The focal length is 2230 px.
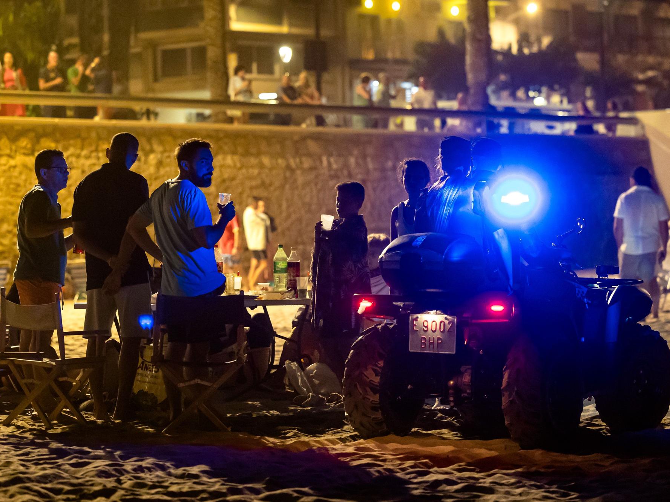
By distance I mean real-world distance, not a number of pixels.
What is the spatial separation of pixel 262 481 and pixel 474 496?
1.16 metres

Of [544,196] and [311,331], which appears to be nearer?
[544,196]

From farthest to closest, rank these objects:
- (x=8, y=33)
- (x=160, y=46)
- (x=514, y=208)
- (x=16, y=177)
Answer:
1. (x=160, y=46)
2. (x=8, y=33)
3. (x=16, y=177)
4. (x=514, y=208)

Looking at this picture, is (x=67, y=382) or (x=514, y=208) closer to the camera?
(x=514, y=208)

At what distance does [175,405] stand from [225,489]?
3.34 meters

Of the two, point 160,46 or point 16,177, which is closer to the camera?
point 16,177

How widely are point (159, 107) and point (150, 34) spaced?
4271 cm

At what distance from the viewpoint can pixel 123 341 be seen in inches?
564

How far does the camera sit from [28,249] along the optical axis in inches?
623

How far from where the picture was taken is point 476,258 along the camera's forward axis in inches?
481

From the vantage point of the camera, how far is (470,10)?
4734cm

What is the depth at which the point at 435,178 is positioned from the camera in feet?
142

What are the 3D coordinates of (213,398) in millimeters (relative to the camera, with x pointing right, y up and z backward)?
(-890, -1087, -16423)

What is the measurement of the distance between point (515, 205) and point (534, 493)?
8.26 ft

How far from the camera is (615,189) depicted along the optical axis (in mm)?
46836

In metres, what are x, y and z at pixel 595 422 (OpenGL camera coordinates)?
(1.70, -1.12, -14.58)

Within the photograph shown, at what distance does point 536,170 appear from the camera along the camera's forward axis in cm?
4393

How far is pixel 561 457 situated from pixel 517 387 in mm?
447

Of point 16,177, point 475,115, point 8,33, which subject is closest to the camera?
point 16,177

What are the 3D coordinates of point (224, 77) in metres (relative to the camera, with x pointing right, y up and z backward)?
(-2.14, 3.37, -43.28)

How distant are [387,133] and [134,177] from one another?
88.9 ft

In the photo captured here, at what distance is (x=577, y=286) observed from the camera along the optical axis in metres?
13.3

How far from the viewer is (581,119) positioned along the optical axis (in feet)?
148
